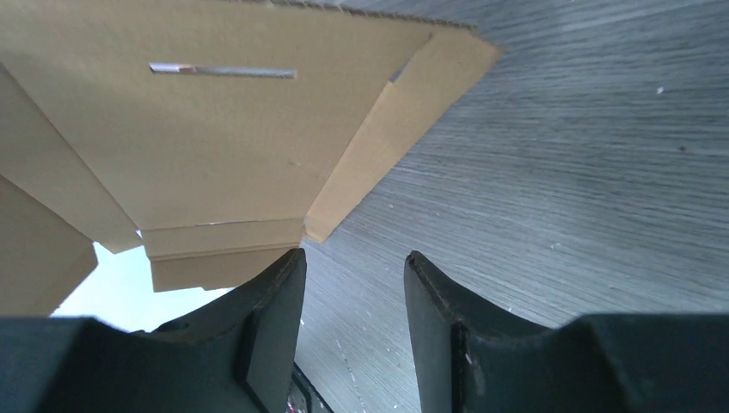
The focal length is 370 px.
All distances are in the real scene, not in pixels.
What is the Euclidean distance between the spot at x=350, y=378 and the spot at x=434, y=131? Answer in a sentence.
Measured in 3D, the distance from the spot at x=350, y=378 to the spot at x=434, y=131 is 0.297 meters.
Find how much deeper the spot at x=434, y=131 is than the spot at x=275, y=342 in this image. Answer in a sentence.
The extra depth of the spot at x=434, y=131 over the spot at x=275, y=342 is 0.116 meters.
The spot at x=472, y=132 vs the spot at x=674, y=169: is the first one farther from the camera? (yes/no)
Yes.
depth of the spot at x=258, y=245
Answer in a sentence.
In camera coordinates, the spot at x=258, y=245 has a depth of 0.314 meters.
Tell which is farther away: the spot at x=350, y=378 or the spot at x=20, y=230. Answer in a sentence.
Between the spot at x=350, y=378 and the spot at x=20, y=230, the object deeper in the scene is the spot at x=350, y=378.
